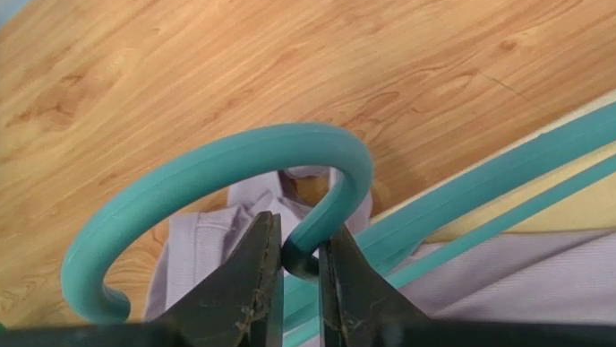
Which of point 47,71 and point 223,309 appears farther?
point 47,71

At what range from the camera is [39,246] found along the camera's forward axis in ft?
1.918

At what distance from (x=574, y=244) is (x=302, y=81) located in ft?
0.757

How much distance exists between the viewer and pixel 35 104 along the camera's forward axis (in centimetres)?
62.5

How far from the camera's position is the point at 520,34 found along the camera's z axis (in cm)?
37.7

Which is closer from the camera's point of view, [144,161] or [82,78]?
[144,161]

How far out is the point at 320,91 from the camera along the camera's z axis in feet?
1.466

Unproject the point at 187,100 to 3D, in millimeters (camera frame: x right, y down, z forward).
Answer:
(-108, -65, 515)

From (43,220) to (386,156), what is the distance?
1.232ft

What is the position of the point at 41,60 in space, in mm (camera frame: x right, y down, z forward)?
(-294, -125, 631)

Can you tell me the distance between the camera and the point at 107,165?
1.814ft

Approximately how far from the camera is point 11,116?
64.4 cm

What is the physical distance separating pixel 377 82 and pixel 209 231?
0.537 feet

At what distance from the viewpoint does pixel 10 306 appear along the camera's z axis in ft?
1.949

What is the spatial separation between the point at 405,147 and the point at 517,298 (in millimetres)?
126

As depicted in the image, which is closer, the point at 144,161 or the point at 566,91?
the point at 566,91

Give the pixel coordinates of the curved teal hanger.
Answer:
[218,173]

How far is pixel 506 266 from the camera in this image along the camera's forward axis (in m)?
0.353
